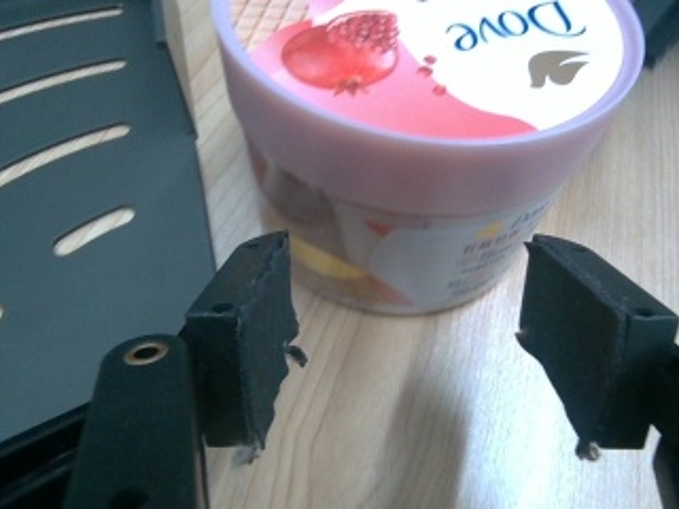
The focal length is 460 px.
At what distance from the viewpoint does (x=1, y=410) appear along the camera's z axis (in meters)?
0.120

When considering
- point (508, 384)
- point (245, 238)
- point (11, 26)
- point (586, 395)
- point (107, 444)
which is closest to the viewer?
point (107, 444)

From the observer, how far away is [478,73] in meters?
0.091

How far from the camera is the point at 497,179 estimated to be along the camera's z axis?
0.284 feet

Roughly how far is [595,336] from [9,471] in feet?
0.287

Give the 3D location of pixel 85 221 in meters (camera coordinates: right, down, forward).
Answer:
(-0.081, -0.011, 0.153)

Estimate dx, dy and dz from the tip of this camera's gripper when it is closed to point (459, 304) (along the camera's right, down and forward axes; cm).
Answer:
(2.0, 0.7, 2.4)

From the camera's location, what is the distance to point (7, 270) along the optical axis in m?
0.142

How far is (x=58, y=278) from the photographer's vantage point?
5.56 inches

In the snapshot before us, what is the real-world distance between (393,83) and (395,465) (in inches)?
3.56

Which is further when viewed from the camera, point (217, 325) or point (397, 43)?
point (397, 43)

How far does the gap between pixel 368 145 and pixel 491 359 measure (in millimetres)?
80

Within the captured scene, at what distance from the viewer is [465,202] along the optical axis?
9.1 centimetres

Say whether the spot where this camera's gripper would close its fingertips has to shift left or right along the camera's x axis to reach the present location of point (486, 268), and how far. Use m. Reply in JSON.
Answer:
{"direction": "right", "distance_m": 0.022}

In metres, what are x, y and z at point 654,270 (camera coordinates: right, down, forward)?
(0.107, 0.005, 0.149)

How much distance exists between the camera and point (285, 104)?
0.085 meters

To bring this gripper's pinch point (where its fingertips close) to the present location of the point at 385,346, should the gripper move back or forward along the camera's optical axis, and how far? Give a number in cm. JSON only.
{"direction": "forward", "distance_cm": 2.0}

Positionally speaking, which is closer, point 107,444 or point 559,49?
point 107,444

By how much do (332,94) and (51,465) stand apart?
0.073 meters

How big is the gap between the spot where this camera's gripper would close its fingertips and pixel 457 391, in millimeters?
37

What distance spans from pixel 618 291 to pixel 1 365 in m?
0.147

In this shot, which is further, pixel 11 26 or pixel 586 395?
pixel 11 26

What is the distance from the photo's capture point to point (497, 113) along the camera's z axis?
8.5 cm

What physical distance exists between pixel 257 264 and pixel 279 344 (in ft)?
0.055

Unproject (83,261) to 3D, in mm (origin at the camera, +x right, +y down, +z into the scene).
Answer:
(-77, 2, 144)

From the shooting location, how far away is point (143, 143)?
0.171 metres

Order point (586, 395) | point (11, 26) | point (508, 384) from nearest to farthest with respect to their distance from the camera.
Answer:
point (586, 395) < point (508, 384) < point (11, 26)
